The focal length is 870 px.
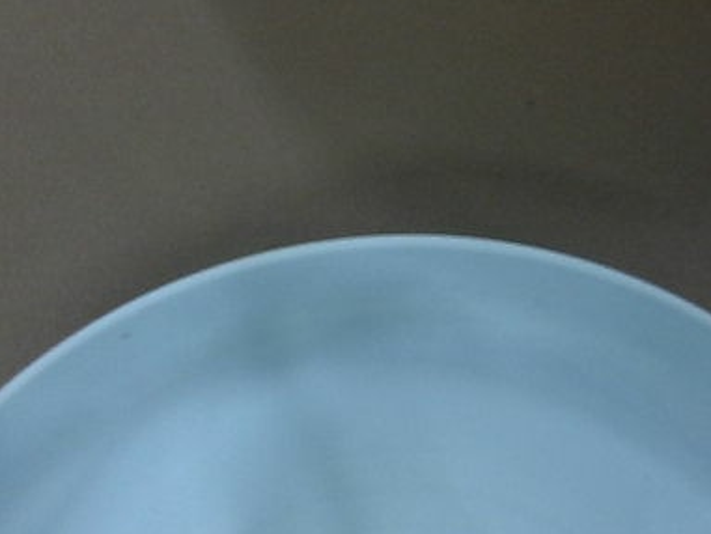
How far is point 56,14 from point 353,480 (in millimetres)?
98

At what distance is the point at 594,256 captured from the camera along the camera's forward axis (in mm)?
156

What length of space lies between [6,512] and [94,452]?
1.7cm

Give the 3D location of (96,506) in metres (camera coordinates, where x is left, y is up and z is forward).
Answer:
(0.044, -0.041, 0.147)

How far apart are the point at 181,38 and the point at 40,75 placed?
0.085 ft

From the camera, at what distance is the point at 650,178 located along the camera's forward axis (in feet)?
0.515

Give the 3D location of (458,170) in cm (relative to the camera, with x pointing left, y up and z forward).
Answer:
(-1.9, 1.7, 15.7)

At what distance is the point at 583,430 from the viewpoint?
0.150 m

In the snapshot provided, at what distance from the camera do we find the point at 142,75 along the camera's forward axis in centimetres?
15.7

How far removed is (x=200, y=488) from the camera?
149mm

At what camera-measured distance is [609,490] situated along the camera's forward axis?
0.150m

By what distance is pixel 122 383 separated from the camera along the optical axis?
14.2 centimetres

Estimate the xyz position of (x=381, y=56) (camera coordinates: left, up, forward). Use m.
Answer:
(-0.005, 0.038, 0.158)

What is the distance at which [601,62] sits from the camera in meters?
0.158

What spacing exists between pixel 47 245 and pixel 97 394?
0.101 ft

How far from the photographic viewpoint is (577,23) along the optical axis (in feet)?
0.520

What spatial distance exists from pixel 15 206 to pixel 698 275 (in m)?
0.123

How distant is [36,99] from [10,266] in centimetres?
3.0
